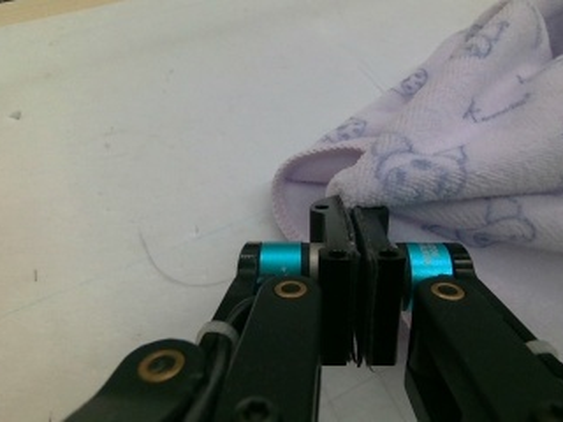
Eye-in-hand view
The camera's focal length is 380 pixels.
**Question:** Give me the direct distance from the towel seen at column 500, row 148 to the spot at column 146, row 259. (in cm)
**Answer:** ~13.7 cm

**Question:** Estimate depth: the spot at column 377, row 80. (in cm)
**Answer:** ~22.2 cm

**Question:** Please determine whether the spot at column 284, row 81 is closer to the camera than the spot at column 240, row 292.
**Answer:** no

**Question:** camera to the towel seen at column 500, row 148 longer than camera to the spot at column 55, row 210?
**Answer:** no

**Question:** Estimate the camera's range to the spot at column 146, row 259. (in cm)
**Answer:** ~16.3 cm

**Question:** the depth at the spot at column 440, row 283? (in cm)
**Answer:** ~7.3 cm

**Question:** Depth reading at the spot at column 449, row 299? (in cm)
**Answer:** ~6.8 cm

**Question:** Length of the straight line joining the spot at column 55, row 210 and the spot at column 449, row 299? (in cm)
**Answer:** ~17.3 cm

